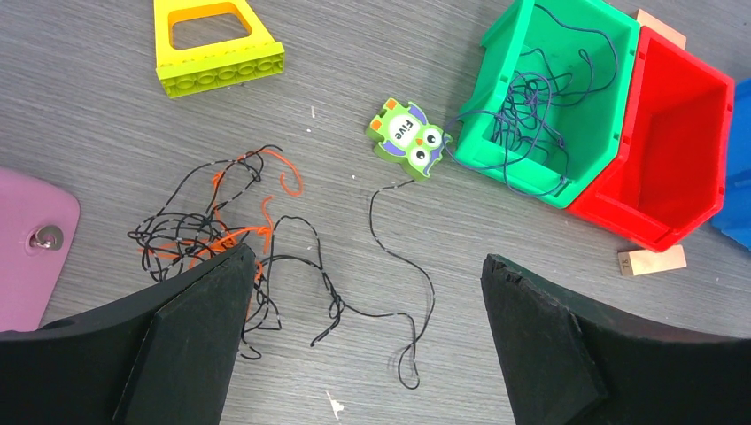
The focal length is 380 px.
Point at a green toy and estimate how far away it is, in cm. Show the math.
Location: (407, 137)
Endpoints: (376, 117), (440, 158)
Apparent size = √((440 - 376)² + (158 - 117)²) = 76 px
Physical size ≈ 6.8 cm
Depth = focal length × physical size / apparent size = 380 × 6.8 / 76 = 34.0 cm
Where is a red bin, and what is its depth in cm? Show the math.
Location: (655, 194)
Endpoints: (631, 240), (703, 63)
Apparent size = √((703 - 631)² + (240 - 63)²) = 191 px
Physical size ≈ 18.4 cm
Depth = focal length × physical size / apparent size = 380 × 18.4 / 191 = 36.6 cm
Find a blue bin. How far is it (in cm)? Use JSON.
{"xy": [731, 220], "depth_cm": 40.9}
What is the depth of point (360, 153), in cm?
34.2
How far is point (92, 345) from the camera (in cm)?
6.3
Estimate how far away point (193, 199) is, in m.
0.299
